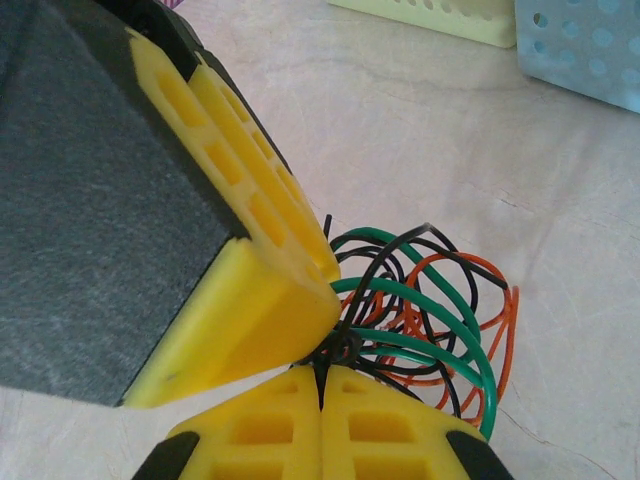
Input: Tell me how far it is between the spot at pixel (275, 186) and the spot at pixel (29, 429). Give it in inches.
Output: Straight line: 10.5 inches.
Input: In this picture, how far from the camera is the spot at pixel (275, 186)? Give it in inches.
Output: Maybe 3.4 inches.
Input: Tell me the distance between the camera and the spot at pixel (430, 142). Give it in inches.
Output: Roughly 8.8 inches from the viewpoint.
